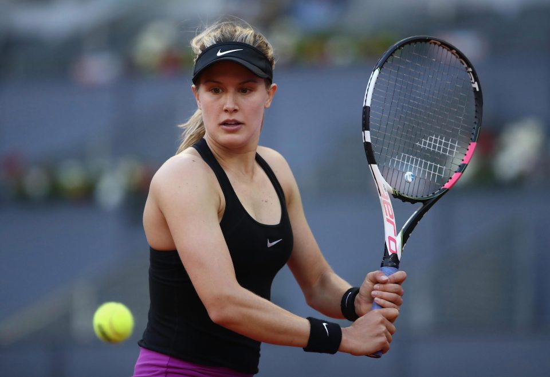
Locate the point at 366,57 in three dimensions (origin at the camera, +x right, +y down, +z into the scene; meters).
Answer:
(1.00, -1.42, 16.81)

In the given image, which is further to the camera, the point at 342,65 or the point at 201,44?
the point at 342,65

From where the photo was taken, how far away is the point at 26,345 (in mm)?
13437

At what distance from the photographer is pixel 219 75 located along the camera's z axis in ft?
17.2

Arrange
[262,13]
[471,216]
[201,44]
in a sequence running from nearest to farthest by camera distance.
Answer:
1. [201,44]
2. [471,216]
3. [262,13]

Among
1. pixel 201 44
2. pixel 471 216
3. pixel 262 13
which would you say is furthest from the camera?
pixel 262 13

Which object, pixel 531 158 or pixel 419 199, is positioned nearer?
pixel 419 199

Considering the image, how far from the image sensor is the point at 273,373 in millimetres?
13281

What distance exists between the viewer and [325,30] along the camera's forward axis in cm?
1772

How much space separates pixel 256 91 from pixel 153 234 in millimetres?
618

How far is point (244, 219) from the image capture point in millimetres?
5199

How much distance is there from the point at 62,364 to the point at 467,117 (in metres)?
4.08

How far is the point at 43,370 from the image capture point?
13.2 metres

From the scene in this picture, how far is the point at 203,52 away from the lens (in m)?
5.33

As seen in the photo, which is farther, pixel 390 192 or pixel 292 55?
pixel 292 55

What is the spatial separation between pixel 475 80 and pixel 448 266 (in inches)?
358

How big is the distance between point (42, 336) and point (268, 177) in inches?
433

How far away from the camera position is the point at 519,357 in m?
13.0

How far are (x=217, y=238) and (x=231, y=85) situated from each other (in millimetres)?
601

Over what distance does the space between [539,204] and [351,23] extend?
3.80 metres

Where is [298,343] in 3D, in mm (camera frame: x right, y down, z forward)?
(77, 514, 5148)

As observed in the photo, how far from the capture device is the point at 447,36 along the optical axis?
55.3ft

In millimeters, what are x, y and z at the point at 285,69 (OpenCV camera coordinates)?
(116, -1313, 17062)
